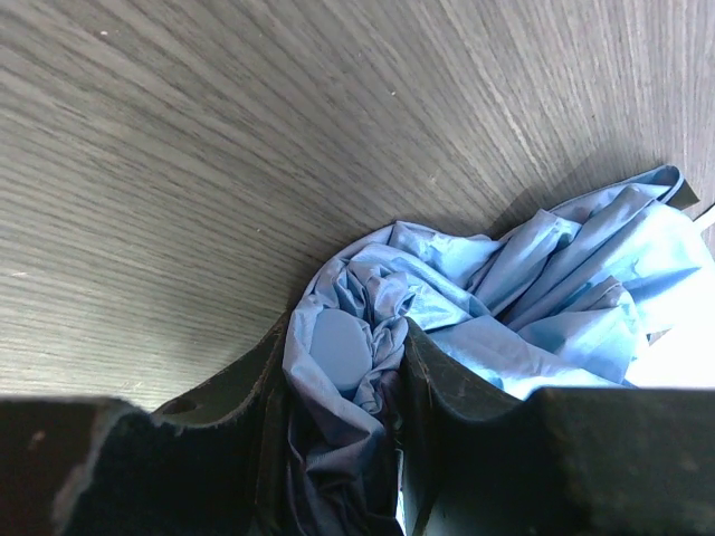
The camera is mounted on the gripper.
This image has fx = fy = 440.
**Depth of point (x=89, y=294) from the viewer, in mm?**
I'd estimate 105 millimeters.

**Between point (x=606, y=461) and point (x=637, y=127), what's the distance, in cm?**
About 19.3 centimeters, straight-line.

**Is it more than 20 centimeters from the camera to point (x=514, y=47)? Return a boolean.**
false

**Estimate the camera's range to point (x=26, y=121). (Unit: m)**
Roughly 0.076 meters from the viewpoint.

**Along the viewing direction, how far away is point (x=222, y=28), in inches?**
The depth is 3.2 inches.

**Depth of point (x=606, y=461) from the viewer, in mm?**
Close to 31 millimeters.

